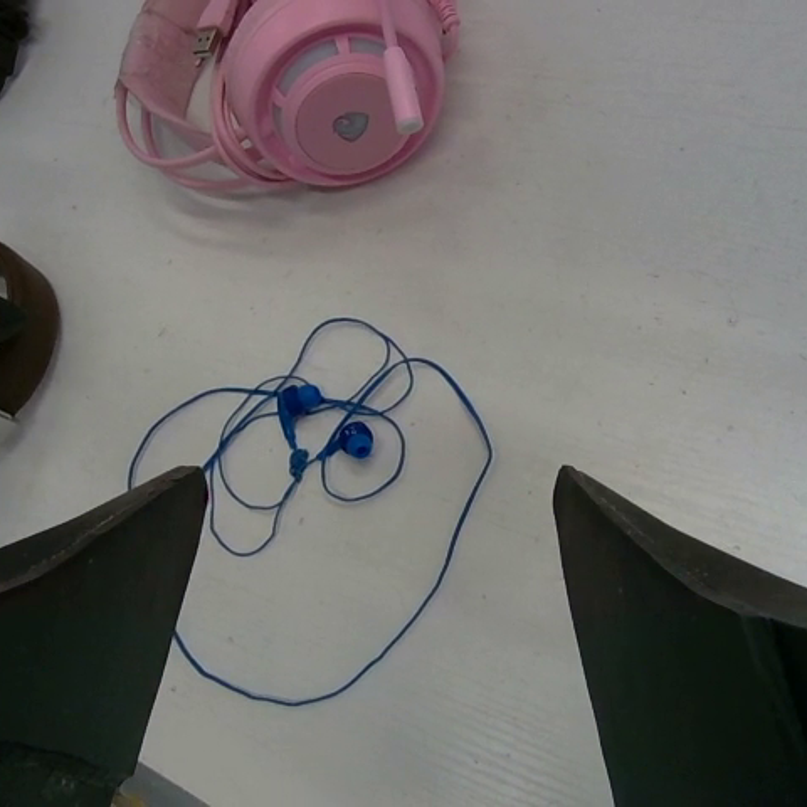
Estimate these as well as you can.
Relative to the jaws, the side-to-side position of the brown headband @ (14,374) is 0.22 meters left.
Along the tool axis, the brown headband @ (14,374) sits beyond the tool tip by 0.17 meters.
